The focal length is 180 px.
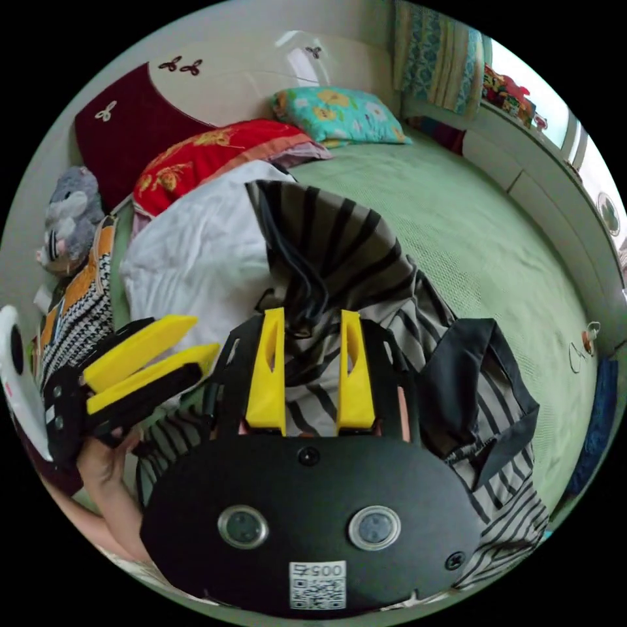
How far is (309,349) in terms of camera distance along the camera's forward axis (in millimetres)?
226

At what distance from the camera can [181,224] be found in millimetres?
244

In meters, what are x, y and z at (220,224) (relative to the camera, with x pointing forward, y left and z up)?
(0.251, 0.157, 0.147)

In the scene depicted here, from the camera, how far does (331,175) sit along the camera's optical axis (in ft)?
1.484

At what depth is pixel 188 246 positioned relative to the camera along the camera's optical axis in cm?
24.0

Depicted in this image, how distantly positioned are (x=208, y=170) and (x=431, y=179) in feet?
2.460

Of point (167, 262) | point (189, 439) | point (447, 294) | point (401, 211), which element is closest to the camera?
point (189, 439)

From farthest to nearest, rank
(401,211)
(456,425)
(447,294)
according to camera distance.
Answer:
(401,211) > (447,294) > (456,425)

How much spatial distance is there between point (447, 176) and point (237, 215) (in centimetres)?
83.0

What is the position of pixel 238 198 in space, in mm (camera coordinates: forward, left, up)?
(263, 136, 203)

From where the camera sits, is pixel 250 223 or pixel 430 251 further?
pixel 430 251

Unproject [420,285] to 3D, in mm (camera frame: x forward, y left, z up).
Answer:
(266, -170, 49)

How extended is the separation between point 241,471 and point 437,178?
0.870m

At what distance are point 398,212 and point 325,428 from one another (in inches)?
18.39

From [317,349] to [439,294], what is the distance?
218 mm

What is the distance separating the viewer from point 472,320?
22.9 cm

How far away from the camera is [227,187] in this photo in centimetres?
26.4

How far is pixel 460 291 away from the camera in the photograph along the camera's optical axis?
282mm

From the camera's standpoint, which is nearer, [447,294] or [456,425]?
[456,425]

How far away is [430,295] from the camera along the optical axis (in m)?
0.260

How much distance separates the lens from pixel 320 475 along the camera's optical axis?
0.132 feet

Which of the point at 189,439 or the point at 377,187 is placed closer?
the point at 189,439

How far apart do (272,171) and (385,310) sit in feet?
1.119
